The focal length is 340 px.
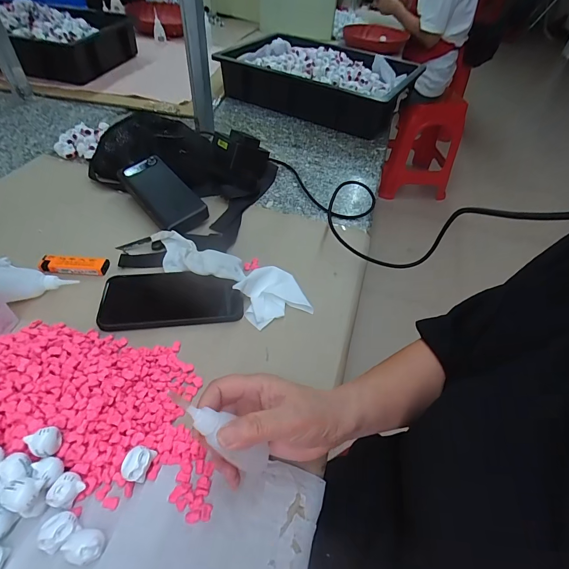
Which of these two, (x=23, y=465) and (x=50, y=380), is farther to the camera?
(x=50, y=380)

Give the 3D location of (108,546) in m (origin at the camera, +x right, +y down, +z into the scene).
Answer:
(-0.133, 0.198, 0.255)

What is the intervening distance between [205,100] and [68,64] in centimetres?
46.5

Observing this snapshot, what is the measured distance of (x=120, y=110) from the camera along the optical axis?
802 mm

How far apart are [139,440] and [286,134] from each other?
0.682 meters

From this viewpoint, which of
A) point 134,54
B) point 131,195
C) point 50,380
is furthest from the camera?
point 134,54

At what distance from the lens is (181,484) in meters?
0.284

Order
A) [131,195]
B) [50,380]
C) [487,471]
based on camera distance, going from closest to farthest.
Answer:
1. [50,380]
2. [487,471]
3. [131,195]

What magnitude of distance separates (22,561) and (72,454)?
0.072 metres

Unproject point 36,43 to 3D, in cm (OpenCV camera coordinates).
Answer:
(-60.3, -58.4, 82.3)

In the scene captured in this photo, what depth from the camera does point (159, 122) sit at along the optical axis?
595mm

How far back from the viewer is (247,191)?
22.62 inches

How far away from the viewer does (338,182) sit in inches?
24.97

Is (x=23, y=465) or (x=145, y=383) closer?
(x=23, y=465)

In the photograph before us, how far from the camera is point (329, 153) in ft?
2.339

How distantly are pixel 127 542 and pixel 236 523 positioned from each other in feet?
0.272

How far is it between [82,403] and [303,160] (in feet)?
1.856

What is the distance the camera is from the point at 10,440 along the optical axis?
0.925 ft

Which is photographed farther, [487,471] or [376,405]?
[487,471]

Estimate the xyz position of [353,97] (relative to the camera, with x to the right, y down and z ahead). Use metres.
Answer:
(0.146, -0.393, 0.713)

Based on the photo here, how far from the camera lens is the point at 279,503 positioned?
0.277 metres

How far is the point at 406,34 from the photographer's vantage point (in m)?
1.362

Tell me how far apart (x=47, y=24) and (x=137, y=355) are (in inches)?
40.59
